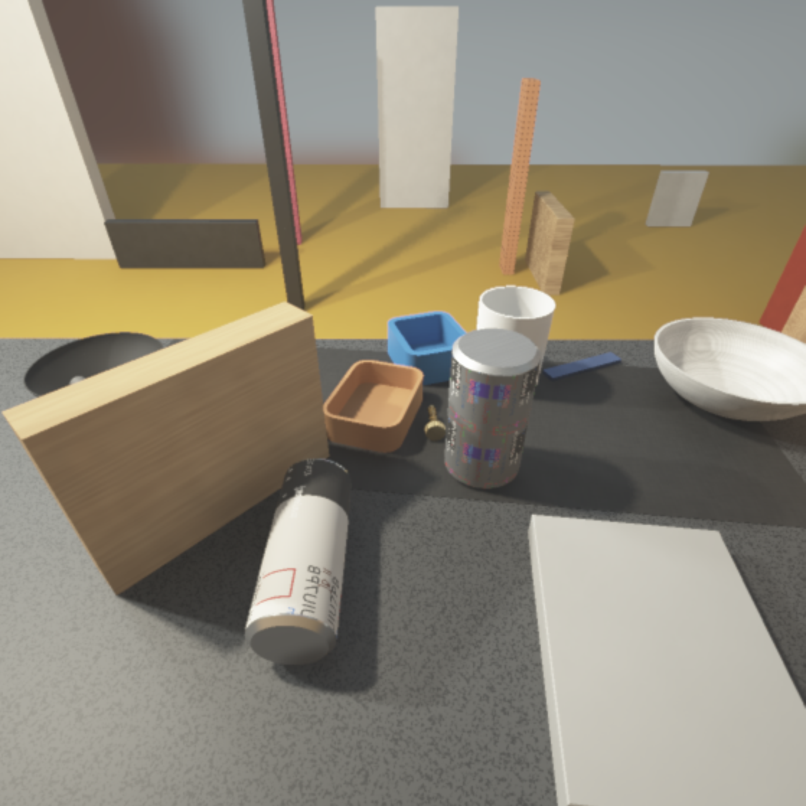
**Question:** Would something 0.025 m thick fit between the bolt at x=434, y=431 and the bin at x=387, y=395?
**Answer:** No.

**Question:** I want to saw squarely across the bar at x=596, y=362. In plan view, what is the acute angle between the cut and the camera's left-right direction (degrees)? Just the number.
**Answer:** 66

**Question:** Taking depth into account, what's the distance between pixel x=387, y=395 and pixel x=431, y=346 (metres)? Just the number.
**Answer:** 0.116

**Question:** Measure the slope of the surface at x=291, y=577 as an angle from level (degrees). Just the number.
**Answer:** 0

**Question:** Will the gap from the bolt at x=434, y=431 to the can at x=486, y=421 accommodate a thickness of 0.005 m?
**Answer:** Yes.

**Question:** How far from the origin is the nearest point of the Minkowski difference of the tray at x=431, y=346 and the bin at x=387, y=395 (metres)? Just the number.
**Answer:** 0.010

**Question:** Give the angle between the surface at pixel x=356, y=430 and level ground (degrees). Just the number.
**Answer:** 89

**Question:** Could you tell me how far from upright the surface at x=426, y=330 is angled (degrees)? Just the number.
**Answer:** 0

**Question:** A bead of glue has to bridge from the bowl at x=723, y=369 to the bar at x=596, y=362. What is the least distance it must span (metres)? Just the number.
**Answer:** 0.043

